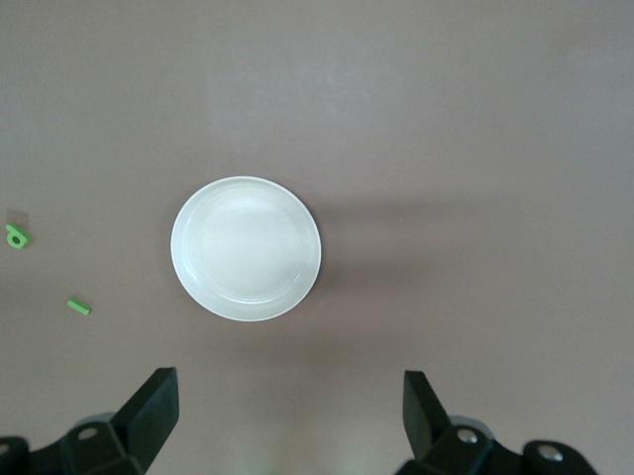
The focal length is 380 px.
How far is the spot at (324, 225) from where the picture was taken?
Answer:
51.9 cm
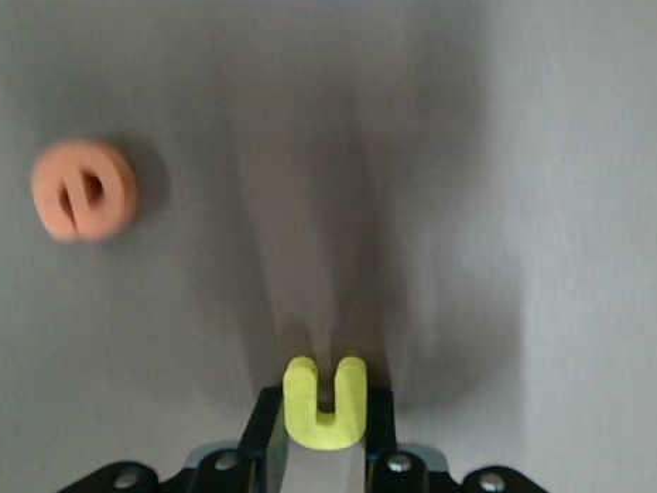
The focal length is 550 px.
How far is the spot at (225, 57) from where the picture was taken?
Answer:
14.3 cm
